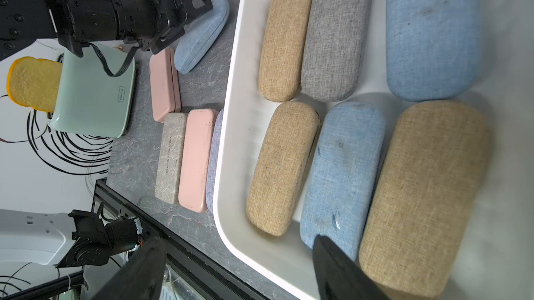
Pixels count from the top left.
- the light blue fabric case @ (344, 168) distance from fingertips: 5.8 in.
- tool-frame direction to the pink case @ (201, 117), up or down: Down.
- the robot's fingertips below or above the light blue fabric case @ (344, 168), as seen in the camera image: Below.
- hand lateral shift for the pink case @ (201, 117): Left by 2.7 in.
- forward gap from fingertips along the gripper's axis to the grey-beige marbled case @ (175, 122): 11.5 in.
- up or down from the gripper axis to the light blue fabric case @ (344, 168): Down.
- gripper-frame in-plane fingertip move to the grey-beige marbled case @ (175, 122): Left by 4.9 in, then down by 2.8 in.
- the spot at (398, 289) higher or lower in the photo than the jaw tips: Lower.
